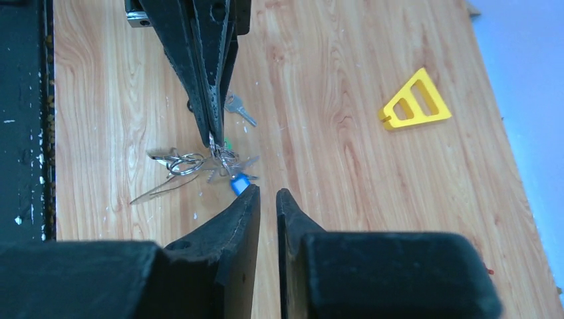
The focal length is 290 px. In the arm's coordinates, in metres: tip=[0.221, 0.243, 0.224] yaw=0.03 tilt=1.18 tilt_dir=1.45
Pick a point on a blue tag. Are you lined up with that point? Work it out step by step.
Blue tag: pixel (239, 182)
Where the gripper would land if it went straight down: (216, 218)
Gap right in the image ≈ 0.024 m
Gap up in the image ≈ 0.043 m
Image right, in the arm's axes = (cos(yaw), sin(yaw)) = (cos(0.03), sin(0.03)) = (1.000, 0.030)
Image up, in the arm's axes = (-sin(yaw), cos(yaw)) = (-0.030, 1.000)
Move = gap right × image right + gap up × image up = 0.024 × (1.000, 0.030) + 0.043 × (-0.030, 1.000) = (0.023, 0.044) m
Target = tip + move = (0.221, 0.243) + (0.023, 0.044) = (0.244, 0.287) m
Distance to move = √(0.023² + 0.044²) = 0.050 m
Lined up (within 0.02 m)? 0.050 ≥ 0.02, so no
